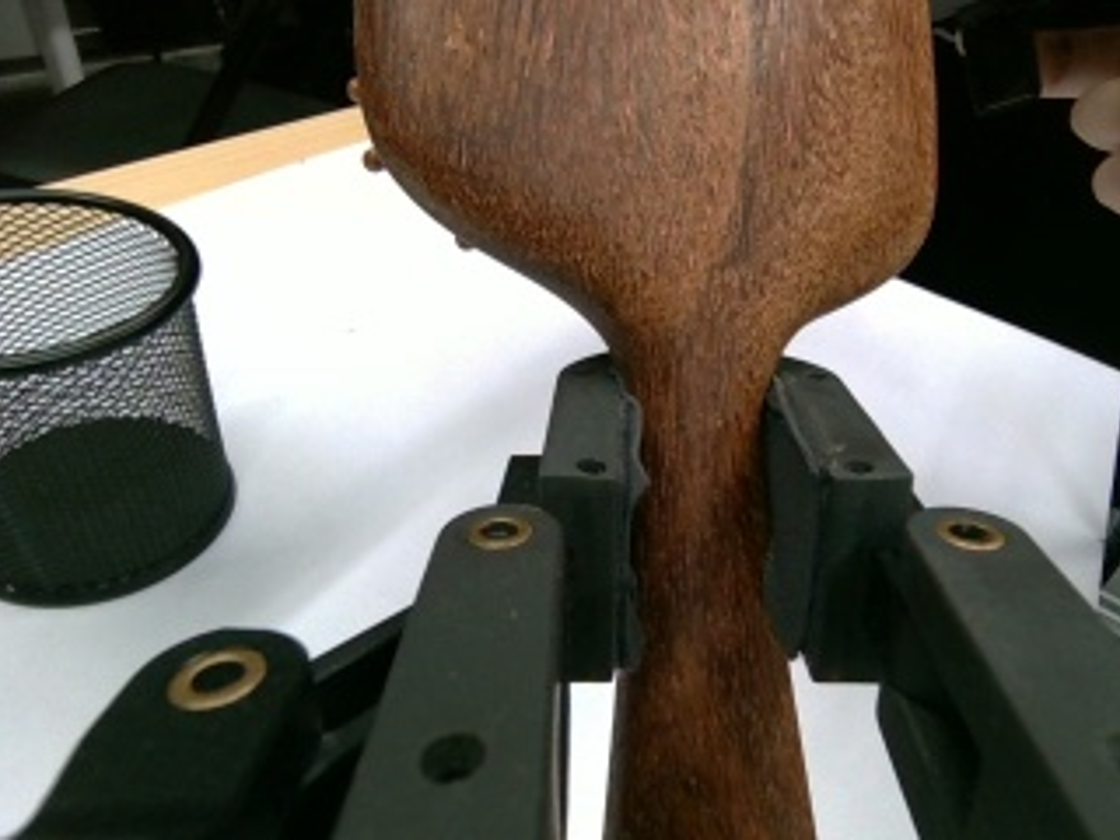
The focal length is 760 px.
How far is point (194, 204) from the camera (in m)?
0.42
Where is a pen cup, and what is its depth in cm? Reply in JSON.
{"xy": [64, 456], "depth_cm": 20.4}
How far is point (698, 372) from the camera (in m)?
0.09
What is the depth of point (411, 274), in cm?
40.9
